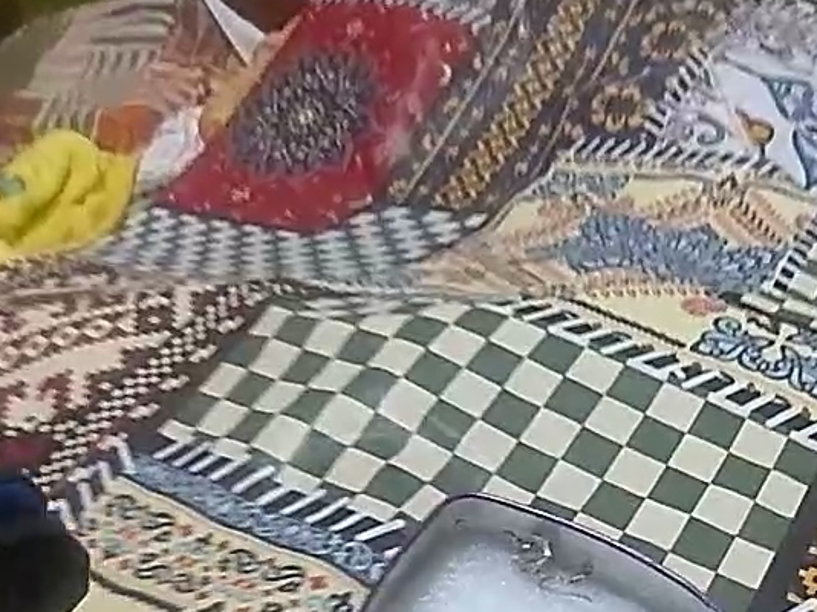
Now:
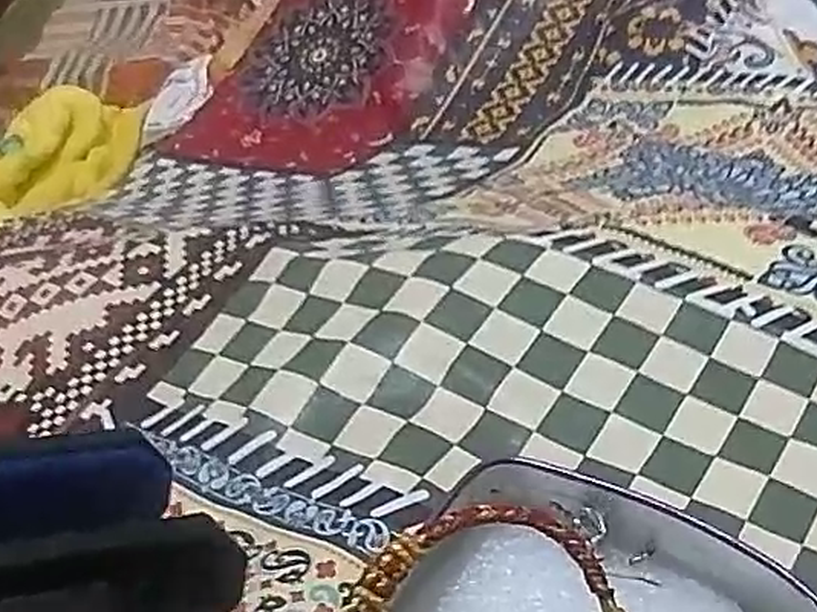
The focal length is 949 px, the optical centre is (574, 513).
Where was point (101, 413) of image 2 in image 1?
[118, 445]
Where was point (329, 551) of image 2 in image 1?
[321, 568]
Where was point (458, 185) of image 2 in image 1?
[431, 249]
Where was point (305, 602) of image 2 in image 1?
[300, 608]
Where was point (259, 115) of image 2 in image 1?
[248, 172]
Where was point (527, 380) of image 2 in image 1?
[489, 430]
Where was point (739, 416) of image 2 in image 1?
[668, 464]
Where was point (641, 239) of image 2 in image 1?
[591, 310]
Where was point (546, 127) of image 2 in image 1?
[513, 196]
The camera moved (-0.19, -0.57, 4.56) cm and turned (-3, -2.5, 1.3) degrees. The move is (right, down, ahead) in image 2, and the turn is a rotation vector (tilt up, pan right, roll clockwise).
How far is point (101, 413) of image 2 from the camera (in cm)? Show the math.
Same point in image 1: (118, 445)
Lens distortion: too large to triangulate
Estimated depth ≈ 26.1 cm
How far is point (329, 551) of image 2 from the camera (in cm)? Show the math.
Same point in image 1: (321, 568)
Lens distortion: small
Without the rotation = (321, 568) rotated by (3, 2.5, -1.3) degrees = (366, 523)
Shift in x = 366 - 329 = 37 px
Pixels from centre = 366 - 574 = -208 px
Depth = (focal length · move right - pixels from centre · move ahead) / shift = (949 · (-0.19) - (-208) · 4.56) / 37 = (-180.31 - (-948.48)) / 37 = 768.17 / 37 = 20.8 cm
